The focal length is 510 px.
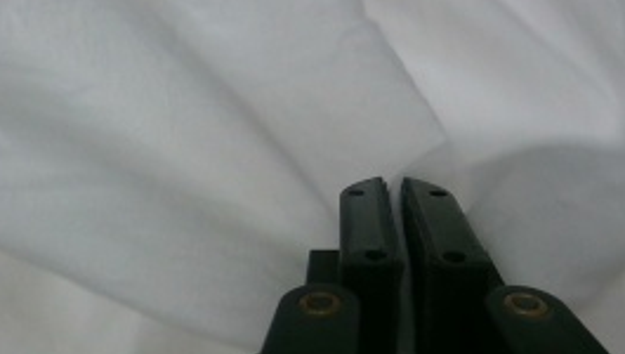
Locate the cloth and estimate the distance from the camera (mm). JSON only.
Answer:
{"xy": [314, 48], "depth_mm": 190}

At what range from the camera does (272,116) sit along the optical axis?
178 mm

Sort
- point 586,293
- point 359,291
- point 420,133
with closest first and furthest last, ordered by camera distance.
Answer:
1. point 359,291
2. point 586,293
3. point 420,133

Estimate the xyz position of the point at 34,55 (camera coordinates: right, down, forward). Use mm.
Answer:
(-104, -46, 201)

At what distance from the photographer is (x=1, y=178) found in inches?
6.95

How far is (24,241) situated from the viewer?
0.166 metres

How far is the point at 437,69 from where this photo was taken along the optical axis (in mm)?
185

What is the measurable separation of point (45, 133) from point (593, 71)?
7.55 inches

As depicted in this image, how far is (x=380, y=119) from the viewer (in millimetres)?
173

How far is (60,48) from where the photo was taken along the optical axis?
0.661 ft

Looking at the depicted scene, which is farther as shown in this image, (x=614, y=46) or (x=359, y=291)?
(x=614, y=46)

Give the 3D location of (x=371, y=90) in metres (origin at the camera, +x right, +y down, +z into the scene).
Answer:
(0.021, -0.030, 0.179)

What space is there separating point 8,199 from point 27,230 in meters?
0.014

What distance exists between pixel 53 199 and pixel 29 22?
8.2 centimetres

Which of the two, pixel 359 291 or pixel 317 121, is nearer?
pixel 359 291

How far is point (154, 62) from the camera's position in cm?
19.4

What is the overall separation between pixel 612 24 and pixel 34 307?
0.220 metres

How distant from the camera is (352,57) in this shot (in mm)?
185
